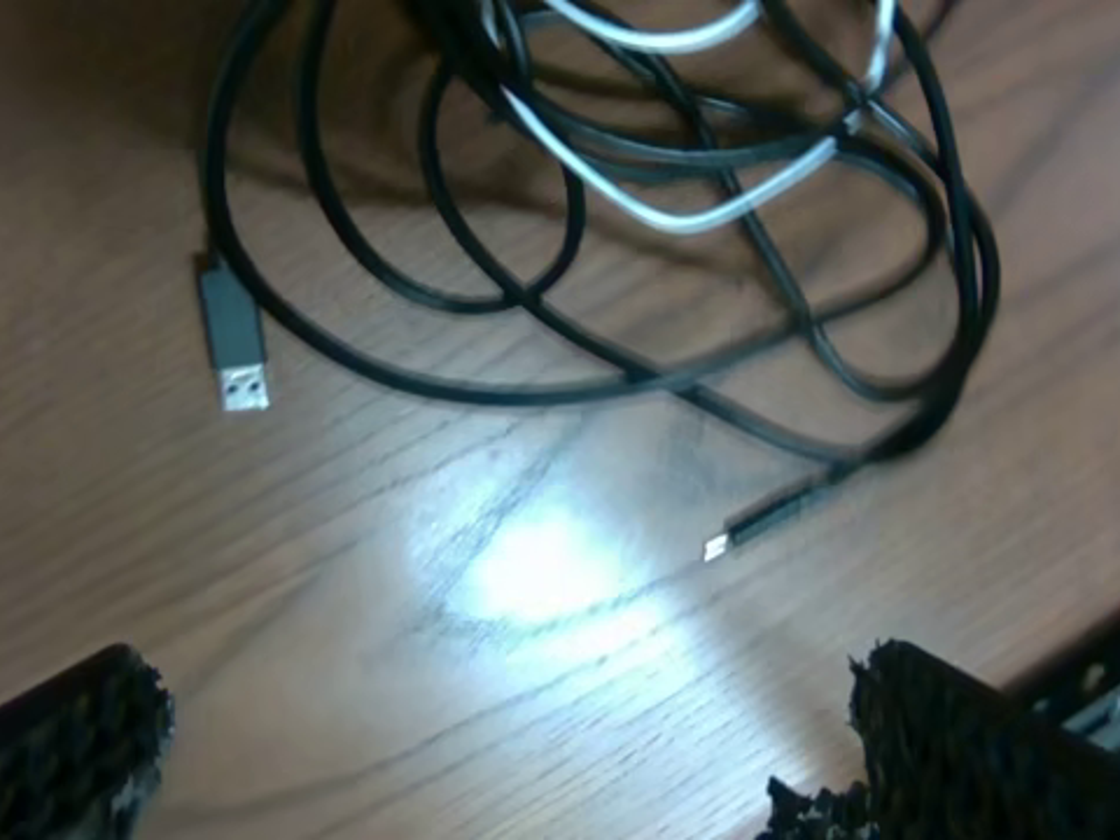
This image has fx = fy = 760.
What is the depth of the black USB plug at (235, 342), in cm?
21.1
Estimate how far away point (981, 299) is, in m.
0.249
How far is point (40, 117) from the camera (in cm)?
18.9
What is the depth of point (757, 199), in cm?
22.6
